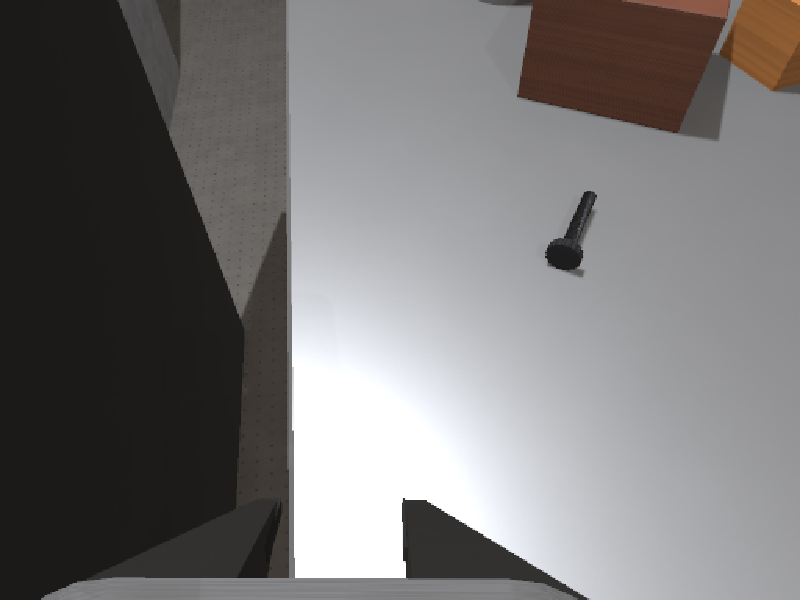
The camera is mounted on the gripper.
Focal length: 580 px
Tell me the horizontal and vertical moves to align the end effector with the block seen at (766, 42). Use centimetres. Return JSON. Positive means left and up. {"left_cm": -21.4, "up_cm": 12.1}
Tell me the horizontal and vertical moves to align the end effector with the bolt. Use centimetres. Return JSON. Use signs: + is left and up. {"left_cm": -8.2, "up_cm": 3.7}
Tell me the horizontal and vertical moves to align the end effector with the box seen at (621, 57). Use centimetres. Return JSON. Use signs: + is left and up. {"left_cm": -12.3, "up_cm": 11.1}
